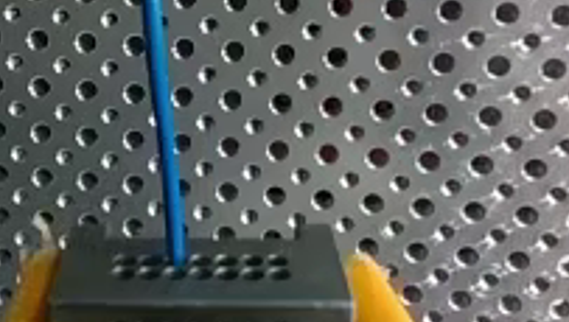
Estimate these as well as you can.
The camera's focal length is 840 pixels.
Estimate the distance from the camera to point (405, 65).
33.4 cm.

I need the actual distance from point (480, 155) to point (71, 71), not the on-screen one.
16.8 cm.

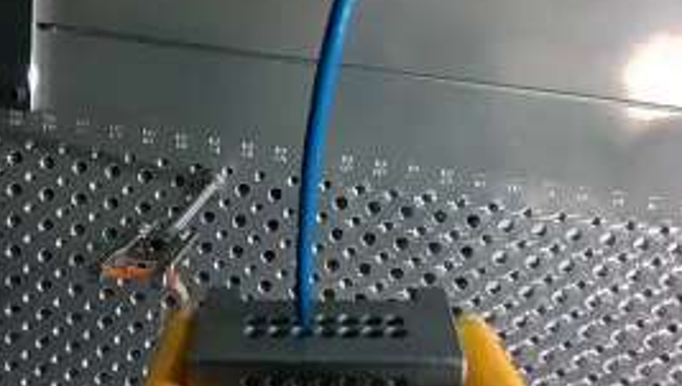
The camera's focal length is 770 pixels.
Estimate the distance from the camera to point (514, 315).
47.7 cm.

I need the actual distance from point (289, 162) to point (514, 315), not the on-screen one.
16.8 cm.

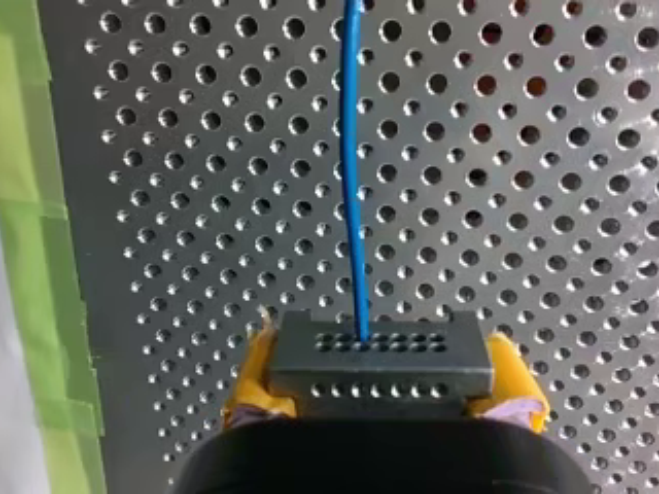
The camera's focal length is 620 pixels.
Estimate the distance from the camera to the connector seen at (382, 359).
11.4 cm.

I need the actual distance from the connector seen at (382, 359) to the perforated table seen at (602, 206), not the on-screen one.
19.4 cm.

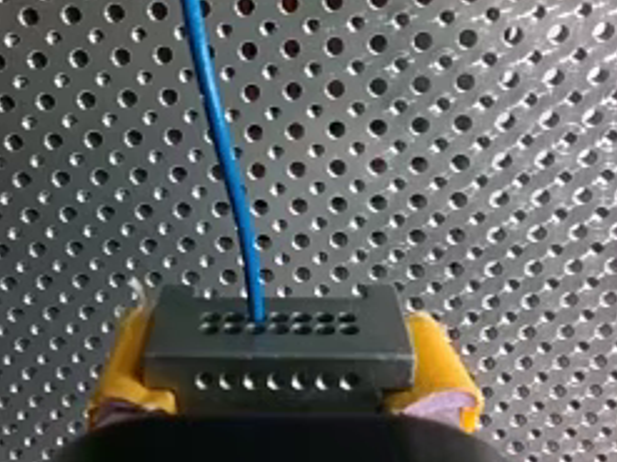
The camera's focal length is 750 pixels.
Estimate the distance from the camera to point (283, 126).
36.5 cm.

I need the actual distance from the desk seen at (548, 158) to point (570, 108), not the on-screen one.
2.7 cm.

